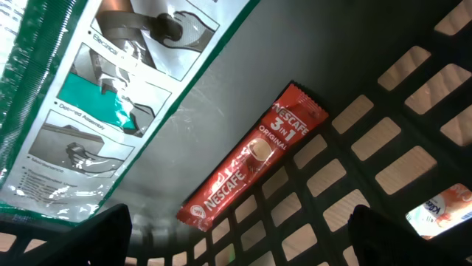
Q: Is the packet at x=293, y=115 positioned less than 6 cm from the arm's fingertips?
[a] No
[b] Yes
A: a
